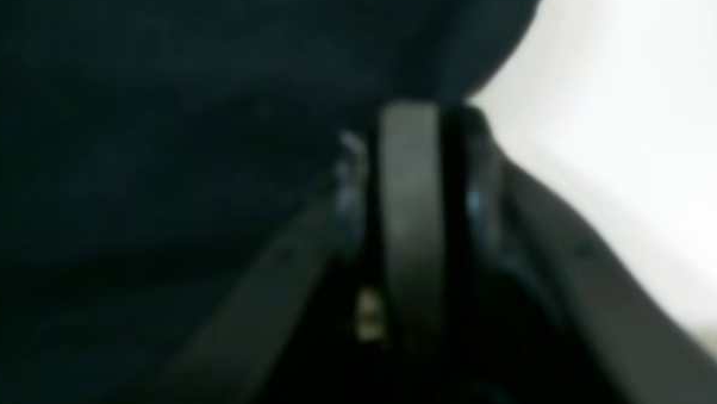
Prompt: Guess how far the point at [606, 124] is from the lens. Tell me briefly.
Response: 11.1 cm or so.

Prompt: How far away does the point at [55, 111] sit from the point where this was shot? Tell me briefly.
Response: Somewhere near 11.6 cm.

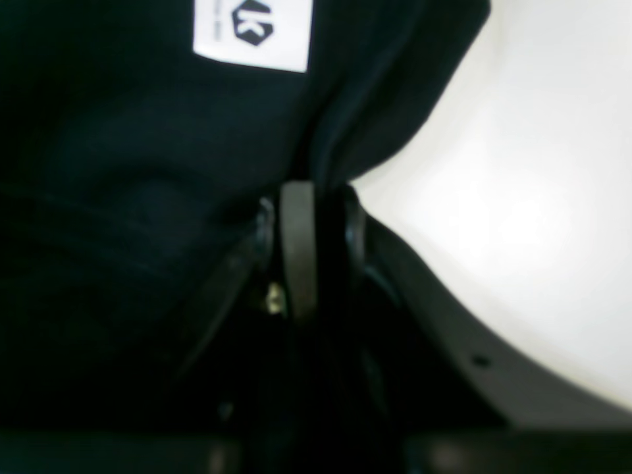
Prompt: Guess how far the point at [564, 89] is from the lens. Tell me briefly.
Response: 10.4 cm or so.

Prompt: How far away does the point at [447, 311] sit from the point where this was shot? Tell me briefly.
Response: Somewhere near 6.7 cm.

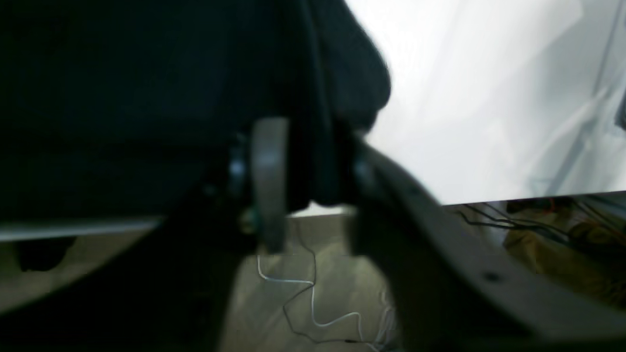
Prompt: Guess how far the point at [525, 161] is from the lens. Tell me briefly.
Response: 22.1 cm or so.

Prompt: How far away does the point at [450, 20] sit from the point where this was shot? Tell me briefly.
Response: Somewhere near 16.3 cm.

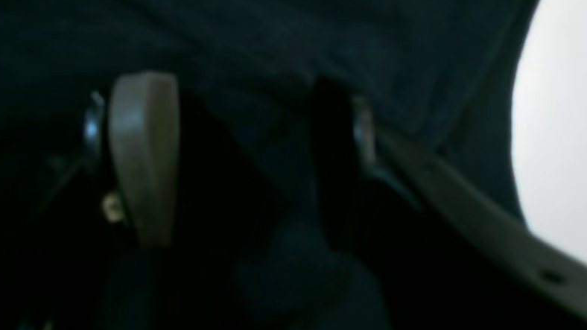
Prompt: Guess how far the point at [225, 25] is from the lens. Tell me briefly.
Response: 11.1 cm or so.

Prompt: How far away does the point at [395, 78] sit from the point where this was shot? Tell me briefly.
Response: Somewhere near 12.4 cm.

